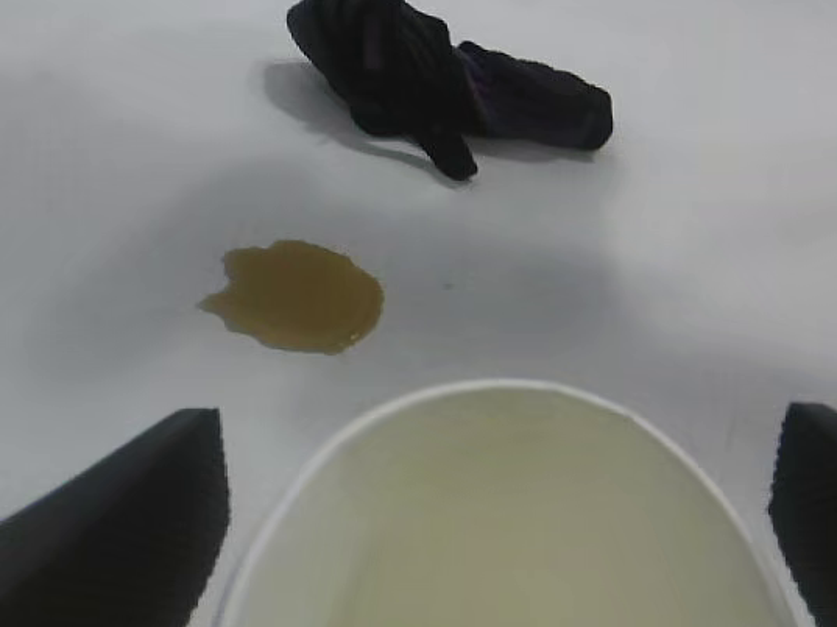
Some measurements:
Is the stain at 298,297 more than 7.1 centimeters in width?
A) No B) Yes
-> A)
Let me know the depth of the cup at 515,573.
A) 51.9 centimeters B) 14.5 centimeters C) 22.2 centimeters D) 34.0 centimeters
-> B)
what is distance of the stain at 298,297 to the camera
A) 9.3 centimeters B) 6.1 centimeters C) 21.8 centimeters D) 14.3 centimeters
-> C)
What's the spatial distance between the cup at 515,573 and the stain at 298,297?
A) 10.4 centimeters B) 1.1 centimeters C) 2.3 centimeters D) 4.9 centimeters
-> A)
